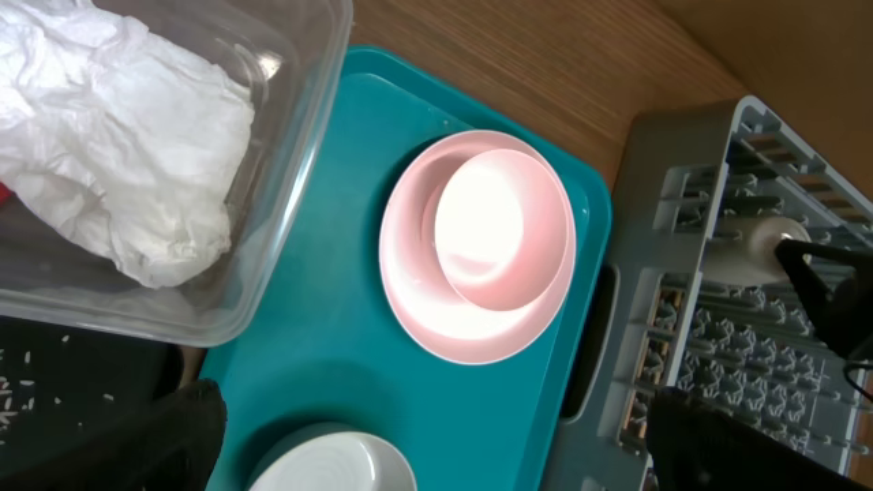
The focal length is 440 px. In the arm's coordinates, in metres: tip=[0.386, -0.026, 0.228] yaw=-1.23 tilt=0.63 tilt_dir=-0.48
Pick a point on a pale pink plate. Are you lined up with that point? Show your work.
Pale pink plate: pixel (471, 334)
Spot straight below the gripper: (273, 282)
Gap right in the picture ≈ 0.157 m
Gap up in the picture ≈ -0.050 m
Picture right, in the arm's axes = (cos(yaw), sin(yaw)) = (cos(-1.23), sin(-1.23)) = (0.334, -0.942)
Picture up, in the arm's axes = (-sin(yaw), cos(yaw)) = (0.942, 0.334)
Move = gap right × picture right + gap up × picture up = 0.157 × (0.334, -0.942) + (-0.050) × (0.942, 0.334) = (0.005, -0.165) m
New position = tip + move = (0.386, -0.026) + (0.005, -0.165) = (0.391, -0.191) m
Distance to move = √(0.005² + (-0.165)²) = 0.165 m
Lined up (within 0.02 m)? 0.165 ≥ 0.02, so no
